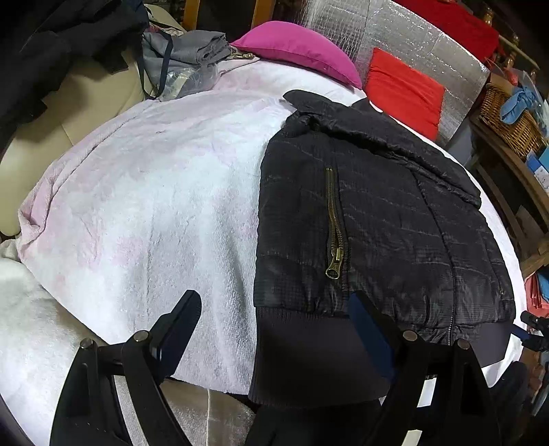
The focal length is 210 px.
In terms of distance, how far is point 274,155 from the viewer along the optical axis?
0.228m

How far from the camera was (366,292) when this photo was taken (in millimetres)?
155

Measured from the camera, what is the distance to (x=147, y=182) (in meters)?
0.219

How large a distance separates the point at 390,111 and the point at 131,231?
906mm

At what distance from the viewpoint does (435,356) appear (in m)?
0.055

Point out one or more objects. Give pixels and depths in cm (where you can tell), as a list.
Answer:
- jacket (377,220): 21.1 cm
- pale blanket (154,206): 20.3 cm
- brass zip (334,233): 18.4 cm
- wicker basket (520,135)
- red cushion (405,89): 61.1 cm
- pink pillow (298,48)

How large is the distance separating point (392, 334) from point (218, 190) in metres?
0.208

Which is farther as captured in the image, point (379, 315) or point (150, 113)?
point (150, 113)

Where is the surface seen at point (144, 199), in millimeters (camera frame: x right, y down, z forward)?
(-146, -41, 205)

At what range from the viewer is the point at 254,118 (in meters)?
0.332

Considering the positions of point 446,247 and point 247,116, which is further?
point 247,116

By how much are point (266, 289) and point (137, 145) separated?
302mm

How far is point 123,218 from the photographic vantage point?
7.50 inches

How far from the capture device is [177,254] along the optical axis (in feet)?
0.596

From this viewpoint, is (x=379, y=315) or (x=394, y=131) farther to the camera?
(x=394, y=131)

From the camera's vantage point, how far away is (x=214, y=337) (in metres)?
0.154

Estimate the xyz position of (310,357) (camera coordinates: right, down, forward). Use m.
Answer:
(0.025, 0.083, 0.125)

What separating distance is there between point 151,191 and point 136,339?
0.644ft
